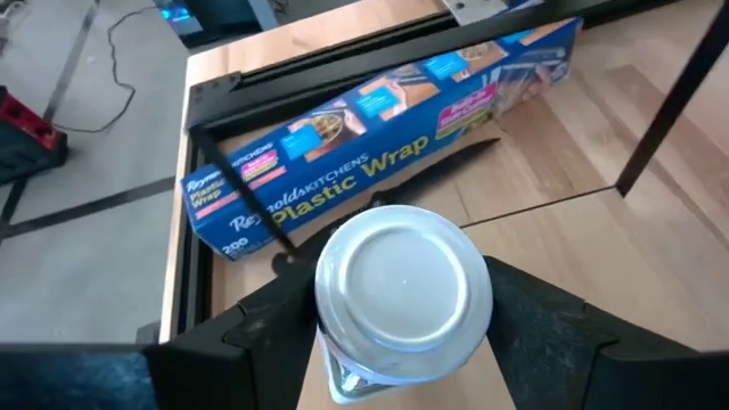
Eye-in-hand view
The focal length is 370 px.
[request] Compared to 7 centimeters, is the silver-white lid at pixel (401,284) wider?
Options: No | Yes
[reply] No
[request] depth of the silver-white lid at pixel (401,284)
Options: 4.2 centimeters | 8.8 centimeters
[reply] 8.8 centimeters
